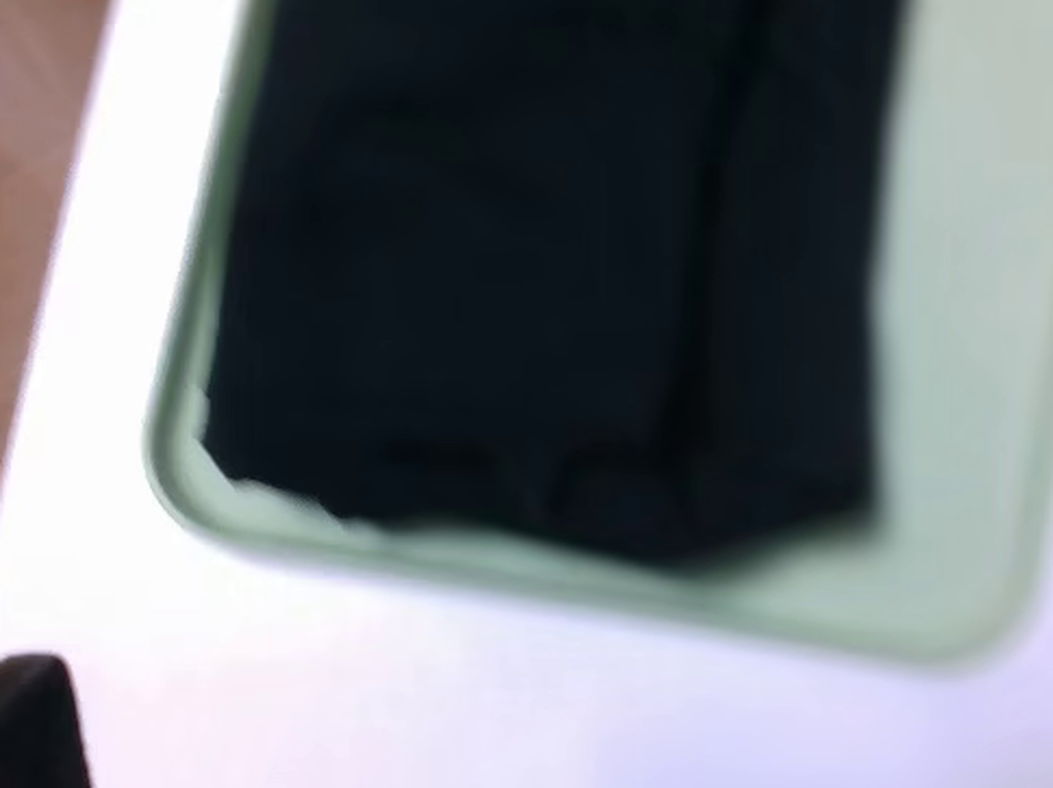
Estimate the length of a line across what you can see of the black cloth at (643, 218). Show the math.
True size ≈ 18.6 cm
Edge pixels: (240, 195), (871, 231)
Size in the image = √((871 - 240)² + (231 - 195)²) = 632 px
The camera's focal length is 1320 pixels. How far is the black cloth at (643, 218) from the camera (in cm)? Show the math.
Depth = focal length · true size / size in the image = 1320 · 18.6 / 632 = 38.8 cm
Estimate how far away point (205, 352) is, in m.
0.40
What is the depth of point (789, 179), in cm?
38.9
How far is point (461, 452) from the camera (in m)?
0.36
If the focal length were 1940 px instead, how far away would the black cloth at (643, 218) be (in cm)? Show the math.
Depth = focal length · true size / size in the image = 1940 · 18.6 / 632 = 57.1 cm
